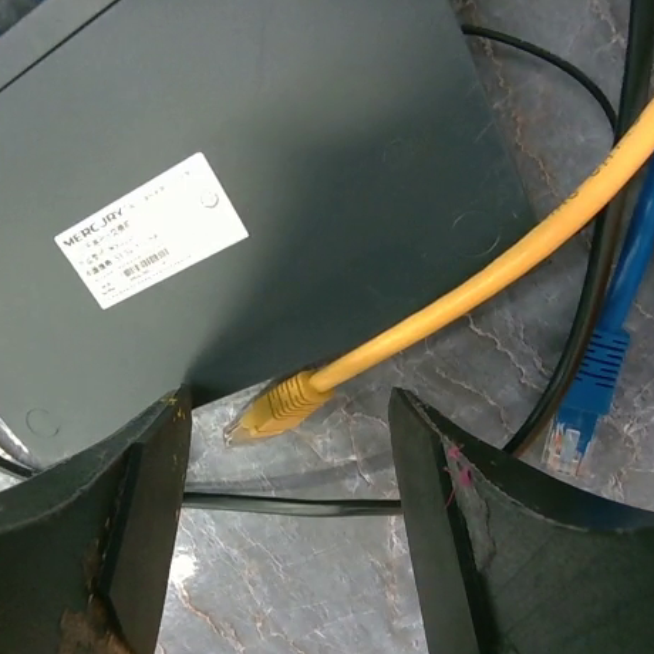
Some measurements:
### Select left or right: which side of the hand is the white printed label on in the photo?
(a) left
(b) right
a

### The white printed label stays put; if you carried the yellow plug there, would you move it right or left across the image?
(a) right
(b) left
b

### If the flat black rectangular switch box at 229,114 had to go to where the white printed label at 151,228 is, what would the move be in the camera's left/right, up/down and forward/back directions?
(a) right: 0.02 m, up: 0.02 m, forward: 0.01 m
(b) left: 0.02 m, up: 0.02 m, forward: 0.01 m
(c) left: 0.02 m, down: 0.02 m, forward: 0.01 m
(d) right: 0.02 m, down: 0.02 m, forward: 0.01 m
c

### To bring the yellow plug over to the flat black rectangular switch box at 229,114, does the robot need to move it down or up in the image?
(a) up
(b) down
a

